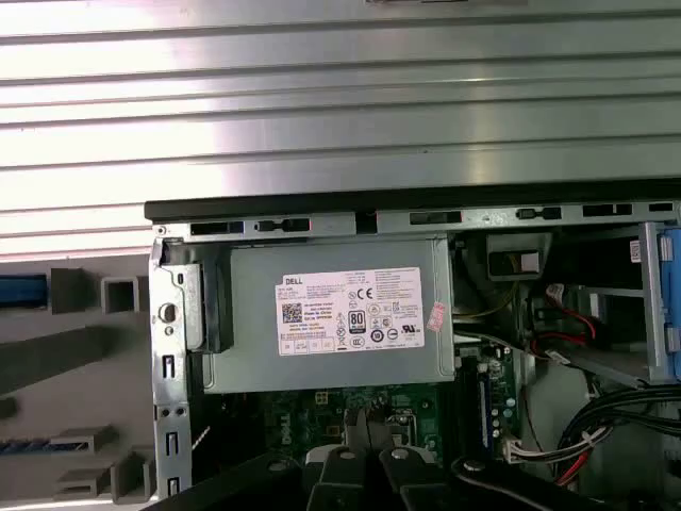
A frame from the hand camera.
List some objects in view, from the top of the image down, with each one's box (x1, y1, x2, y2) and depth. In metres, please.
green circuit board: [479, 347, 521, 456]; 0.358 m
green circuit board: [262, 384, 442, 461]; 0.358 m
black cable bundle: [554, 385, 681, 480]; 0.309 m

